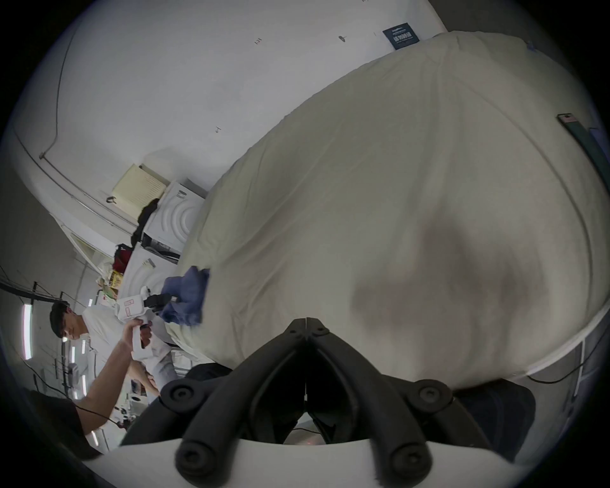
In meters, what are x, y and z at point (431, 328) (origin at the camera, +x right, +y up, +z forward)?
(0.106, -0.070, 0.116)

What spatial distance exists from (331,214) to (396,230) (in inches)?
3.92

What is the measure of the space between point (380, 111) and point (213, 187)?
4.335ft

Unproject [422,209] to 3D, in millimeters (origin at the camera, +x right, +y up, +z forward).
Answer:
(123, 37, 162)

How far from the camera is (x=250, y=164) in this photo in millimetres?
740

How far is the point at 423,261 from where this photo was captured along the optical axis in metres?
0.14

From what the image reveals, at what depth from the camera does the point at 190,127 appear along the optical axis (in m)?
0.96

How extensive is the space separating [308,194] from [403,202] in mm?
170

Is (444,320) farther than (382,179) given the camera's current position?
No

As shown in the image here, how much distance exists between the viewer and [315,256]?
237 mm

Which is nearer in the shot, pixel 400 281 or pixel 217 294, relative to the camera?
pixel 400 281

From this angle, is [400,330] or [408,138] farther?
[408,138]

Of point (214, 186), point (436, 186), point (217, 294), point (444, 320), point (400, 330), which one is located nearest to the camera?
point (444, 320)

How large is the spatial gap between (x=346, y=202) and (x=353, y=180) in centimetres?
3.9

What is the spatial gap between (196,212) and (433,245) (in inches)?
63.64

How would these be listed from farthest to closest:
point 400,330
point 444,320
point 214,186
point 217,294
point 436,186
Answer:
point 214,186 > point 217,294 > point 436,186 > point 400,330 > point 444,320

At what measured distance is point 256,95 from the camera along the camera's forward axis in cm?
82.3

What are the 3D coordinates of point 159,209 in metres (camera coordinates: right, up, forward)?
(-1.123, 0.267, 1.077)

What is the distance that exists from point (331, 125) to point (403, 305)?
420 millimetres

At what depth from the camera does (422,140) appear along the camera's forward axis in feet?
0.62

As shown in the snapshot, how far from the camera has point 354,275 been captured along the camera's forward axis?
188mm

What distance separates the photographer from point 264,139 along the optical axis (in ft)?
2.80

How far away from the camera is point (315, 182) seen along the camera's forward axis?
1.010ft
